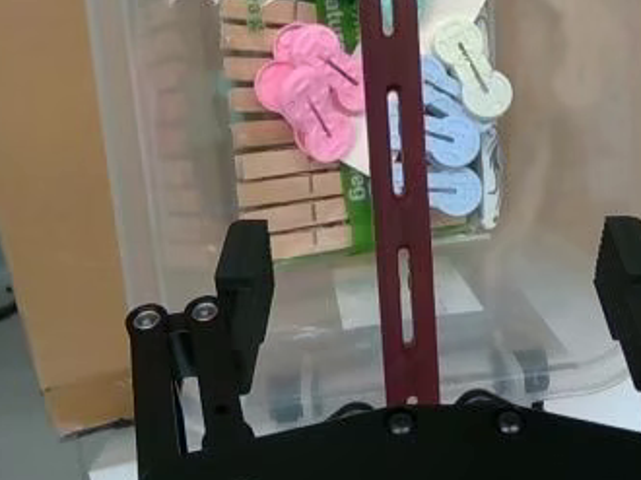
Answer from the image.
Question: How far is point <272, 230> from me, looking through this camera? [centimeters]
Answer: 36.8

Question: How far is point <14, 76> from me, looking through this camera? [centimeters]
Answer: 39.8

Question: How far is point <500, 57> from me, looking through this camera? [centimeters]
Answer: 39.6

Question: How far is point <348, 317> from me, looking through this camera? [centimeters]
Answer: 36.1

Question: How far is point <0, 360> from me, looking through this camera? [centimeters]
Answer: 96.2

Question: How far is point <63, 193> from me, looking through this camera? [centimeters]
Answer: 41.3

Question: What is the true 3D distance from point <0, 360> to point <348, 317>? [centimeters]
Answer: 72.7

